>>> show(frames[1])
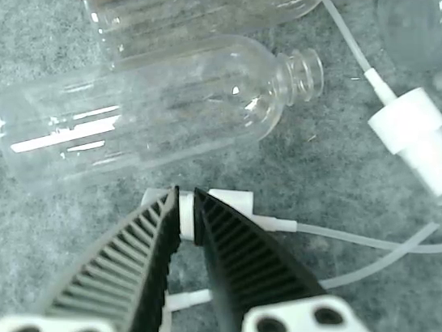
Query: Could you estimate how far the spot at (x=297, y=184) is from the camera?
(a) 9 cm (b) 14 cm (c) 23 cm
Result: b
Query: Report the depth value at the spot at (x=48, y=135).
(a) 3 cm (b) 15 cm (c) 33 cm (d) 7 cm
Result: b
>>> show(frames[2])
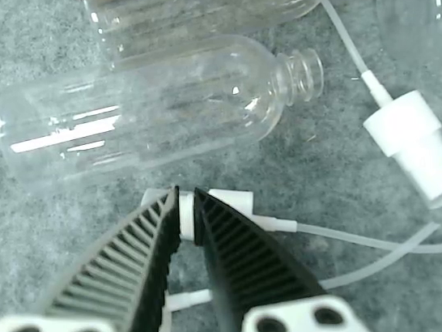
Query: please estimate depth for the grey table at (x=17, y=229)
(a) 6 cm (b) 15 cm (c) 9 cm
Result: b
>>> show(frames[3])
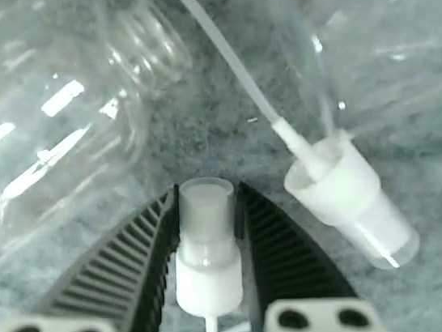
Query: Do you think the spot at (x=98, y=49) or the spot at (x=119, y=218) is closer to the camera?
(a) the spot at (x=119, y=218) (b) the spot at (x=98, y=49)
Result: b
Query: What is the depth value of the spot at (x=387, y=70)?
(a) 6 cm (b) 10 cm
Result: b
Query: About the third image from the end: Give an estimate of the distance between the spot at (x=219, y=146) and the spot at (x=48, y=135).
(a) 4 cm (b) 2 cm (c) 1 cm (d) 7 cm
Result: d
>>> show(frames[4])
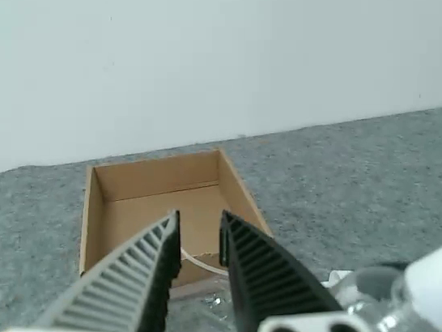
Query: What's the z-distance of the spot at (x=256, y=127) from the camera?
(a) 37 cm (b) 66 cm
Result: b
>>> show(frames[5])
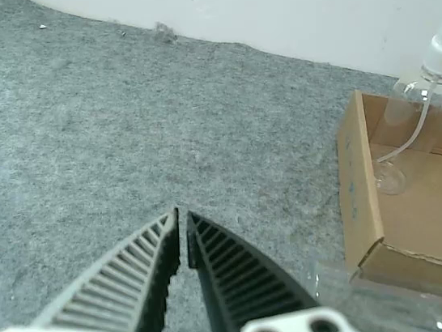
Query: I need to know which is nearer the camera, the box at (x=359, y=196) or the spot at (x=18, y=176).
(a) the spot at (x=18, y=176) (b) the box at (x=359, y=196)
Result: b
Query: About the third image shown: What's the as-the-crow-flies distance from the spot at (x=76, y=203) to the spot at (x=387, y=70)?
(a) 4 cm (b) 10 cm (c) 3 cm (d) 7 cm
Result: b
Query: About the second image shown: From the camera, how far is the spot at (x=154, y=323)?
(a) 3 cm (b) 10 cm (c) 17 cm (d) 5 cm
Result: b
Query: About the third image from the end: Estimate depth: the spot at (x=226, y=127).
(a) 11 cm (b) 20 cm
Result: a
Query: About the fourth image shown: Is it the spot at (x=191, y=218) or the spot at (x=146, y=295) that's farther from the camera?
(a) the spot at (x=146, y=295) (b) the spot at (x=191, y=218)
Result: b
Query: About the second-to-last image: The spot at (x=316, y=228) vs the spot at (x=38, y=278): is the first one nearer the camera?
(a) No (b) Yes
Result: a
